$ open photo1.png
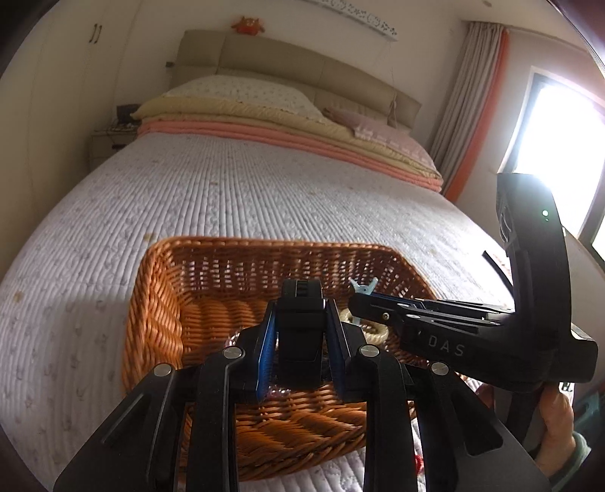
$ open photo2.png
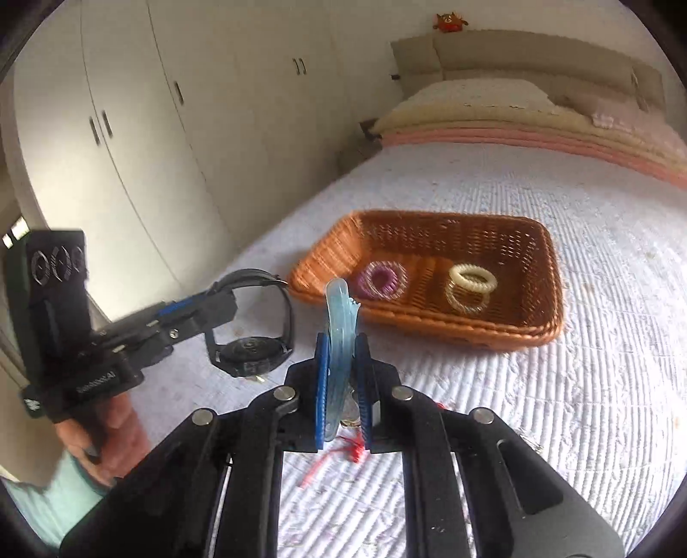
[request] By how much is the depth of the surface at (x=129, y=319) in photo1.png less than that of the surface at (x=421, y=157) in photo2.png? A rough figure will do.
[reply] 68 cm
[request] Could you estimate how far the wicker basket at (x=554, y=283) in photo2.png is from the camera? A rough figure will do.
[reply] Around 19 cm
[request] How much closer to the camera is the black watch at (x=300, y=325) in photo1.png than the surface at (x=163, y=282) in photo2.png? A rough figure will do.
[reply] 84 cm
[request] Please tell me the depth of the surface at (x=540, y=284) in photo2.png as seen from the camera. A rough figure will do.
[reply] Around 21 cm
